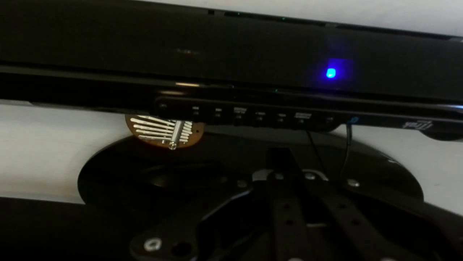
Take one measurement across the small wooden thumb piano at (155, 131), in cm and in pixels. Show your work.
Actual size: about 6.3 cm
Endpoints: (129, 128), (201, 138)
Size in pixels = sqrt((201 - 129)^2 + (138 - 128)^2) = 73 px
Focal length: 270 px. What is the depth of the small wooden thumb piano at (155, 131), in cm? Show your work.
Distance = focal length * actual size / size in pixels = 270 * 6.3 / 73 = 23.3 cm
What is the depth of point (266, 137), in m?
0.264
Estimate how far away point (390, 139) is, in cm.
27.5
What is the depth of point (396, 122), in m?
0.165
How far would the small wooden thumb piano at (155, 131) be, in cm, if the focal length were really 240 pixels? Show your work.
Distance = focal length * actual size / size in pixels = 240 * 6.3 / 73 = 20.7 cm
